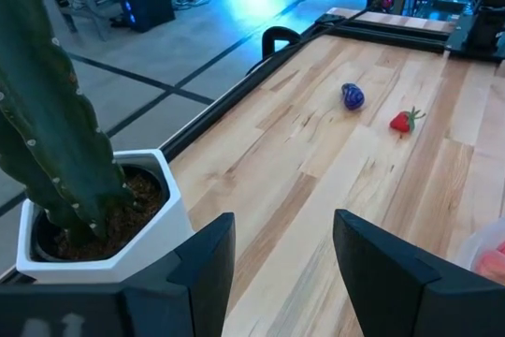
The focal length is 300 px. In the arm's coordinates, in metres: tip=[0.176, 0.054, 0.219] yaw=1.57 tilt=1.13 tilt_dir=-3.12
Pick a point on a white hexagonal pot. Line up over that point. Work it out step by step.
White hexagonal pot: pixel (165, 233)
Spot straight below the gripper: below the picture
Error right in the picture: about -0.093 m
Error up in the picture: about 0.081 m
Picture right, in the arm's axes = (cos(yaw), sin(yaw)) = (cos(1.57), sin(1.57)) = (0.001, 1.000)
Picture up, in the arm's axes = (-sin(yaw), cos(yaw)) = (-1.000, 0.001)
Move = error right * picture right + error up * picture up = -0.093 * (0.001, 1.000) + 0.081 * (-1.000, 0.001) = (-0.081, -0.093) m
New position = tip + move = (0.176, 0.054) + (-0.081, -0.093) = (0.095, -0.039) m
Length of the move = sqrt((-0.081)^2 + (-0.093)^2) = 0.123 m
Lined up to begin with (within 0.02 m)? 0.123 >= 0.02, so no
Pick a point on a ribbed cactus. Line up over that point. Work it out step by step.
Ribbed cactus: pixel (36, 123)
Spot straight below the gripper: below the picture
Error right in the picture: about -0.138 m
Error up in the picture: about 0.078 m
Picture right, in the arm's axes = (cos(yaw), sin(yaw)) = (cos(1.57), sin(1.57)) = (0.001, 1.000)
Picture up, in the arm's axes = (-sin(yaw), cos(yaw)) = (-1.000, 0.001)
Move = error right * picture right + error up * picture up = -0.138 * (0.001, 1.000) + 0.078 * (-1.000, 0.001) = (-0.078, -0.138) m
New position = tip + move = (0.176, 0.054) + (-0.078, -0.138) = (0.098, -0.084) m
Length of the move = sqrt((-0.078)^2 + (-0.138)^2) = 0.159 m
Lined up to begin with (within 0.02 m)? 0.159 >= 0.02, so no
